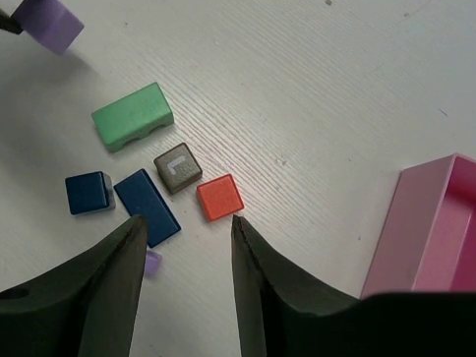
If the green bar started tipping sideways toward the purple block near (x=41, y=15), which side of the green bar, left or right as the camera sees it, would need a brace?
left
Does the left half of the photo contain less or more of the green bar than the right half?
more
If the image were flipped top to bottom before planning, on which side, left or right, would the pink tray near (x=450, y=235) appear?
right
